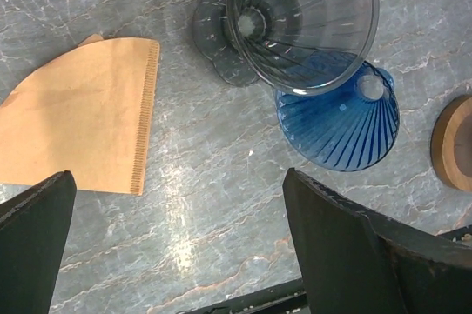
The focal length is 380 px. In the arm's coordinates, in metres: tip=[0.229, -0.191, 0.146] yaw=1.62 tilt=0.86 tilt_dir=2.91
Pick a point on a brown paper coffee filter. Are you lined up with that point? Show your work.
Brown paper coffee filter: at (68, 124)
Spot straight below the gripper: (124, 148)
Offset right in the image: about -0.039 m
Offset up in the image: about 0.018 m
Image right, in the arm's axes = (cos(yaw), sin(yaw)) = (cos(1.62), sin(1.62)) = (-0.049, 0.999)
Image up, in the arm's axes = (-sin(yaw), cos(yaw)) = (-0.999, -0.049)
Move = offset right * image right + offset up * image up = -0.039 * (-0.049, 0.999) + 0.018 * (-0.999, -0.049) = (-0.016, -0.040) m
Goal = tip + move = (0.229, -0.191) + (-0.016, -0.040) = (0.213, -0.231) m
Distance to move = sqrt((-0.016)^2 + (-0.040)^2) = 0.043 m
Lined up (within 0.02 m)? 0.043 >= 0.02, so no
